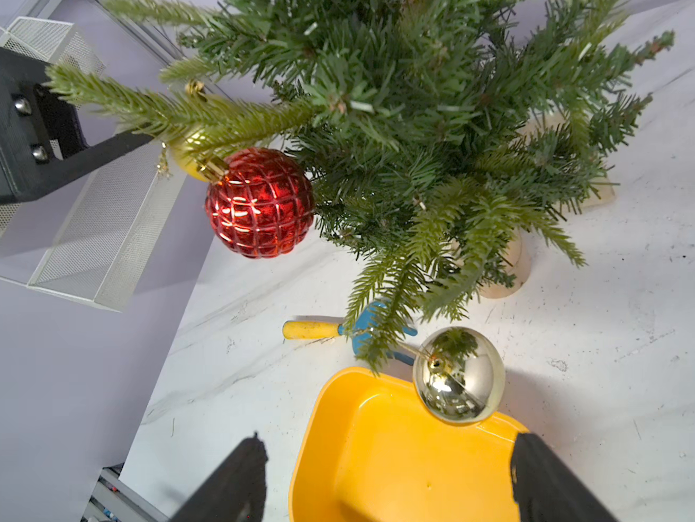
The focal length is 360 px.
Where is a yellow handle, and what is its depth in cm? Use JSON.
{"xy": [297, 328], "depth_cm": 52.7}
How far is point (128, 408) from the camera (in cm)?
68.1
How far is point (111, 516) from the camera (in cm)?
59.1
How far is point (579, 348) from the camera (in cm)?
35.0
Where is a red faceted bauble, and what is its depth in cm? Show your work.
Position in the image: (259, 204)
Edges: (232, 249), (292, 159)
Size in pixels = sqrt((292 - 232)^2 + (249 - 159)^2) = 108 px
Real size: about 5.6 cm
Depth = focal length * real size / size in pixels = 360 * 5.6 / 108 = 18.7 cm
